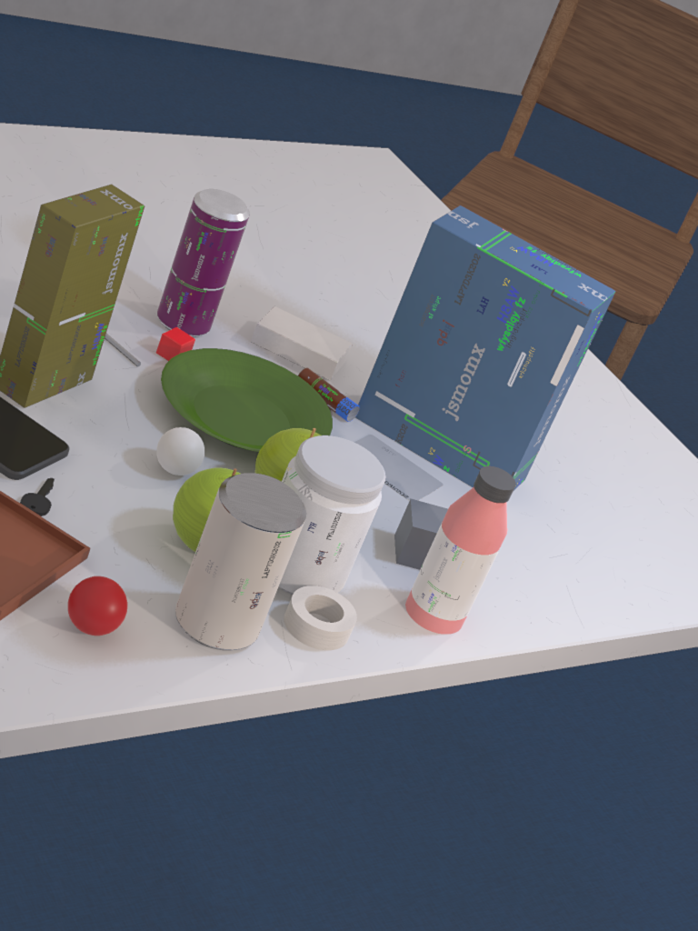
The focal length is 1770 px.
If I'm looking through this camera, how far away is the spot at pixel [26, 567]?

The depth is 1.31 m.

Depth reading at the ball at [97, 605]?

It's 1.25 m away.

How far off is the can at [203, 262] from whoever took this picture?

1.61 m, roughly.

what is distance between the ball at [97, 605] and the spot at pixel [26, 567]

About 0.09 m.

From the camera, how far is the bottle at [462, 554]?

1.37 m, roughly.

